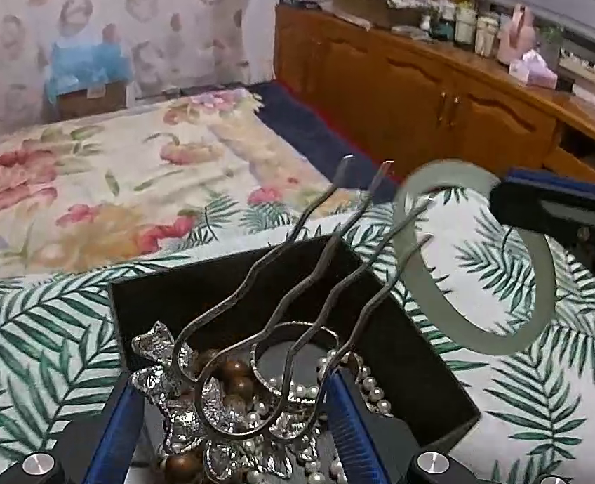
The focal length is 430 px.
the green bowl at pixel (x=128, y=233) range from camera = Not found.
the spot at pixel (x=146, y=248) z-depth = 71.5cm.
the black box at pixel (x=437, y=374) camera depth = 18.0cm.
